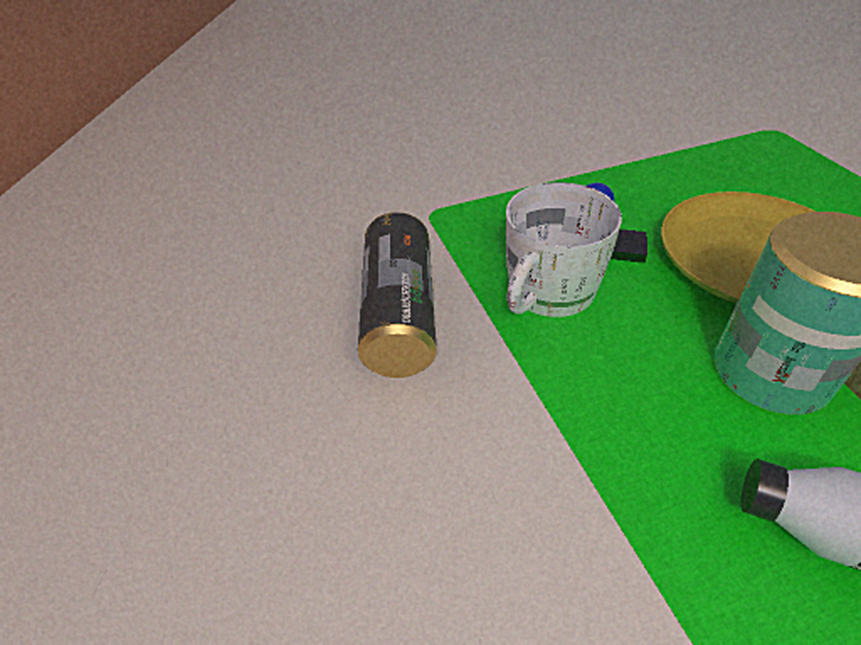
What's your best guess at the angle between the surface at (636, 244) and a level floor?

Roughly 1 degree.

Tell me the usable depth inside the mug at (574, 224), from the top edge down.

Roughly 0.068 meters.

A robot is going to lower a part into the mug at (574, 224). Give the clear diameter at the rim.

Roughly 0.078 meters.

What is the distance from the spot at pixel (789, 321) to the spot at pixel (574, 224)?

Roughly 0.179 meters.

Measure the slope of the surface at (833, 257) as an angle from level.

Roughly 0 degrees.

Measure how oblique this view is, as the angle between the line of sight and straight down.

Roughly 45 degrees.

